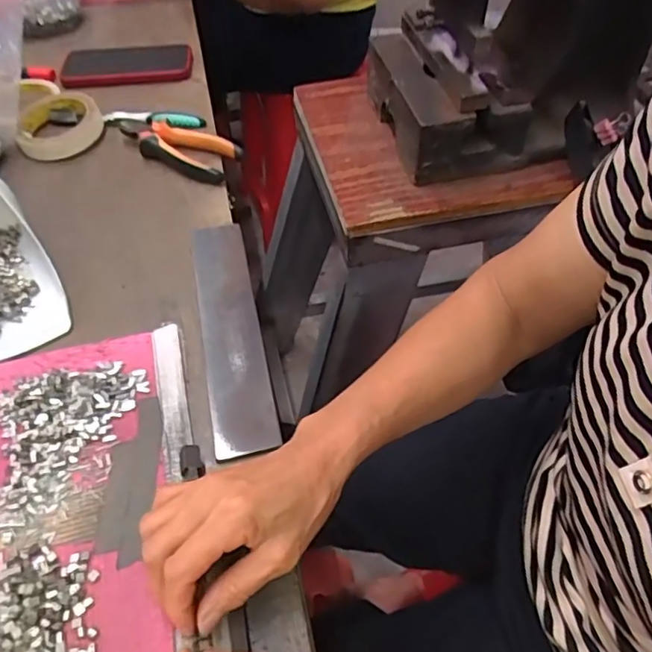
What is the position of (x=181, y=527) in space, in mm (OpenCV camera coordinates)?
(-82, 114, 326)

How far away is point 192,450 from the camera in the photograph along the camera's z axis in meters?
0.412

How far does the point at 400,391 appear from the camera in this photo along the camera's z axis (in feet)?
1.312

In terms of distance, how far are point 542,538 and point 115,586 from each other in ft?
1.034

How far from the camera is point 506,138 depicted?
64.4cm

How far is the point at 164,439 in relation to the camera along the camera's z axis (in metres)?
0.423

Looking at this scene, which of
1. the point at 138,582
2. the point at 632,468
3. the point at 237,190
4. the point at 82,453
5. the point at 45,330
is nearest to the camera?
the point at 632,468

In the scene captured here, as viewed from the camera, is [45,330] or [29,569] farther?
[45,330]

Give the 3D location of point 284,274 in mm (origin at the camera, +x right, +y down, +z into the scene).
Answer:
(-75, -93, 1035)

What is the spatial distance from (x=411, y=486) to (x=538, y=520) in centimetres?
13.9

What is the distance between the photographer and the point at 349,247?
65.2 centimetres

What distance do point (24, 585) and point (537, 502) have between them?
378mm

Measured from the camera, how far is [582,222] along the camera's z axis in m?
0.362

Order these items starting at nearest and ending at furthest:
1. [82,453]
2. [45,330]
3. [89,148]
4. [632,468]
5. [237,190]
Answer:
[632,468], [82,453], [45,330], [89,148], [237,190]

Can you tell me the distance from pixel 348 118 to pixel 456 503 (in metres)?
0.497

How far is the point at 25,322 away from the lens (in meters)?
0.497

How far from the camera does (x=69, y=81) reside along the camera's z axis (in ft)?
2.412

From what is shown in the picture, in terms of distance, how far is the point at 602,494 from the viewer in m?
0.346

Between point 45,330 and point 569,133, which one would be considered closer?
point 45,330

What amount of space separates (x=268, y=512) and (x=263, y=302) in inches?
30.54

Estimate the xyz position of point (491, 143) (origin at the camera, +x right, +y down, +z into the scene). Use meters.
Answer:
(0.185, -0.204, 0.642)

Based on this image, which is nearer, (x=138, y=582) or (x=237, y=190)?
(x=138, y=582)

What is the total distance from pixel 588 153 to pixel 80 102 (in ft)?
1.987
